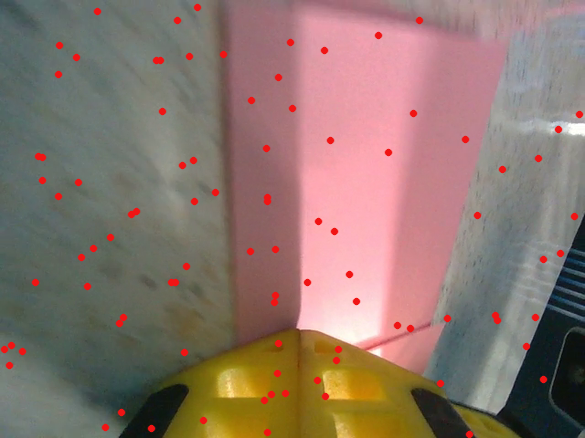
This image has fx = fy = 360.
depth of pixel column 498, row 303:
28 cm
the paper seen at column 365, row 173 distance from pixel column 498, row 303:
25 cm
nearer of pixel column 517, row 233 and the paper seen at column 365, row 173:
The paper seen at column 365, row 173
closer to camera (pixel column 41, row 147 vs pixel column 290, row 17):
Pixel column 41, row 147
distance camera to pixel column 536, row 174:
25 cm
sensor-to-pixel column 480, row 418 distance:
17 cm
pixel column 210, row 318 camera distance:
7 cm
